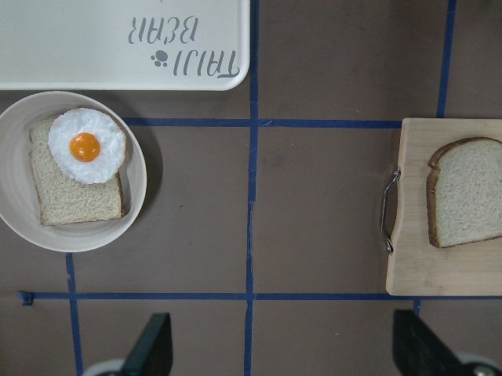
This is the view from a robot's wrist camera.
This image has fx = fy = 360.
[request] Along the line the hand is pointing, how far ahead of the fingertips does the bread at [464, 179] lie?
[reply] About 0.296 metres.
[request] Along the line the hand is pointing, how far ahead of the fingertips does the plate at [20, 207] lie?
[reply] About 0.307 metres.
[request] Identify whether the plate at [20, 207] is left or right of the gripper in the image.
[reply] Left.
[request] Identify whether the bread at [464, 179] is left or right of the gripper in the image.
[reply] Right.
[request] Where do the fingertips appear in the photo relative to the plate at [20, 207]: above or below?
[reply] Below.
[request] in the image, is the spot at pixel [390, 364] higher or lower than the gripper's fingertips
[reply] Lower.
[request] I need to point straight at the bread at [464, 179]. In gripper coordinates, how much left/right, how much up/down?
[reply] Right: 0.252 metres and up: 0.041 metres.
